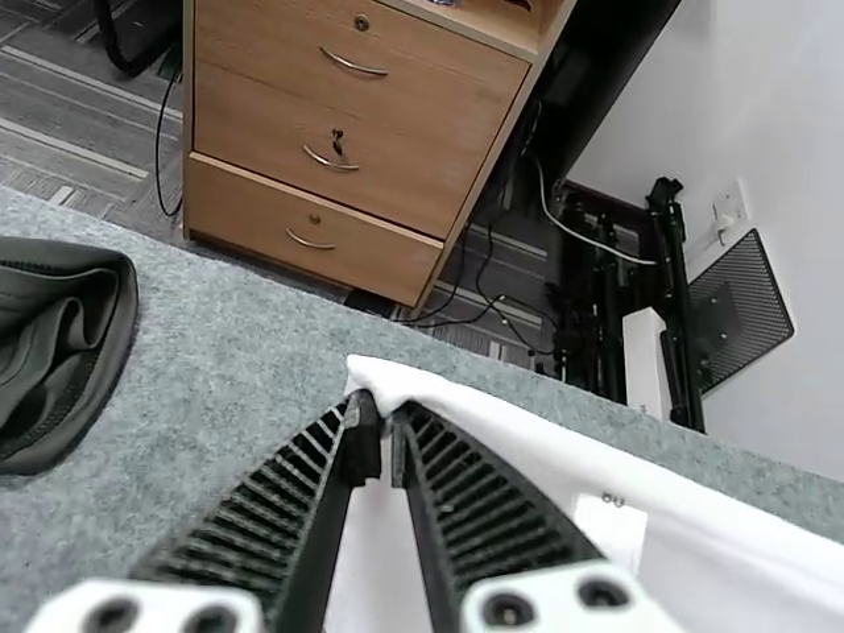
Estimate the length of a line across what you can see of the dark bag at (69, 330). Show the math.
Physical size ≈ 9.1 cm
Opposite edges: (69, 243), (69, 454)
Size in the image = 454 − 243 = 211 px
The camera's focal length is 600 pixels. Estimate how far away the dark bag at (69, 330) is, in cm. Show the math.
Depth = focal length × physical size / size in the image = 600 × 9.1 / 211 = 25.9 cm
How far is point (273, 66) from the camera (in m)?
0.898
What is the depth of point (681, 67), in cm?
132.0
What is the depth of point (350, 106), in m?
0.925
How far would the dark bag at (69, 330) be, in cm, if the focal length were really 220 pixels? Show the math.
Depth = focal length × physical size / size in the image = 220 × 9.1 / 211 = 9.5 cm
